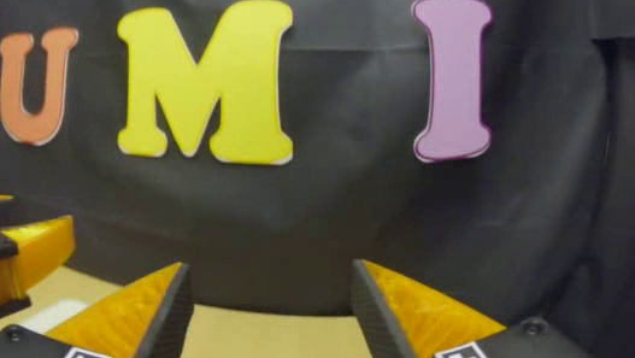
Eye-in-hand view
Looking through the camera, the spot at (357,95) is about 62 centimeters away.
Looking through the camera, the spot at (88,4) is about 66 centimeters away.
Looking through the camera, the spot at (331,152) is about 65 centimeters away.
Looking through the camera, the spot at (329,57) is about 61 centimeters away.
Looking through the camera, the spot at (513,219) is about 72 centimeters away.
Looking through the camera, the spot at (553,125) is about 68 centimeters away.
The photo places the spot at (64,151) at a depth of 74 centimeters.
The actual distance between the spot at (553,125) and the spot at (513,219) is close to 23 centimeters.
